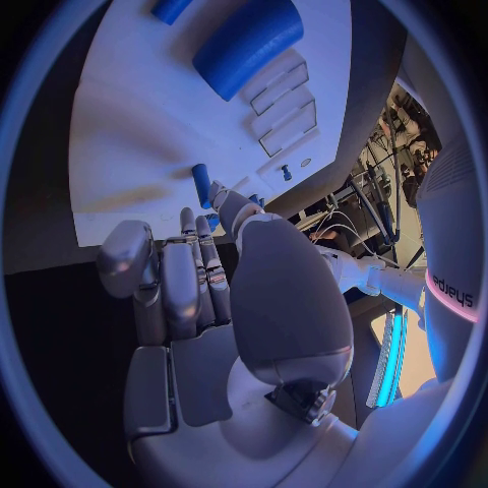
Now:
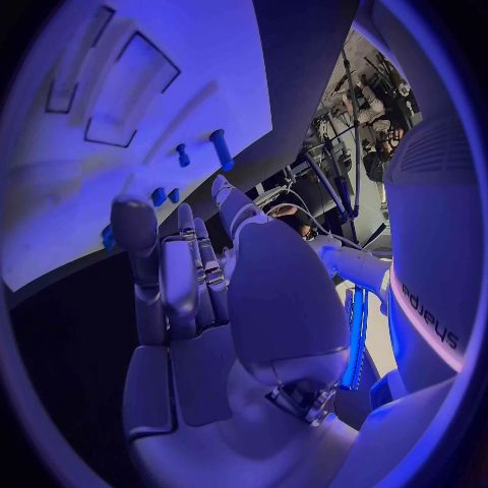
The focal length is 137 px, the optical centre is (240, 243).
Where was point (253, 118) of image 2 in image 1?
[326, 152]
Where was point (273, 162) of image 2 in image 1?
[326, 186]
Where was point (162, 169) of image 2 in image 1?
[265, 179]
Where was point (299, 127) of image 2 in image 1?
[351, 158]
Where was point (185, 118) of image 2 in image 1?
[296, 147]
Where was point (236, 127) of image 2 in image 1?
[316, 158]
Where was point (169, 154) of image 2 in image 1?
[275, 169]
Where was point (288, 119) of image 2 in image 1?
[345, 152]
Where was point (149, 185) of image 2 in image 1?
[251, 190]
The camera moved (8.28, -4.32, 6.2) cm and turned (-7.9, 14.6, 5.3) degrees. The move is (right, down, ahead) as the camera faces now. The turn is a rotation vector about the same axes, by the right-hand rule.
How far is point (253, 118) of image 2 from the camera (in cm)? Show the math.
Same point in image 1: (326, 152)
Lens distortion: too large to triangulate
Depth: about 17.5 cm
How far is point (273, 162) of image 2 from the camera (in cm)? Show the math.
Same point in image 1: (326, 186)
Lens distortion: too large to triangulate
Depth: about 45.4 cm
